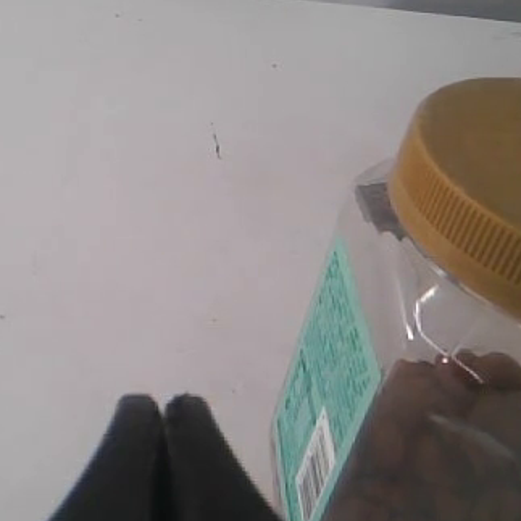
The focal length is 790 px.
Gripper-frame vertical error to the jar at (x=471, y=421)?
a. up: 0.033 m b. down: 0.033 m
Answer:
b
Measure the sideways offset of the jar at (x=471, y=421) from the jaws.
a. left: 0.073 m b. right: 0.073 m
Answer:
b
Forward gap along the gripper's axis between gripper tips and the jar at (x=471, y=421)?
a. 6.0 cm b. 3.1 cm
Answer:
a
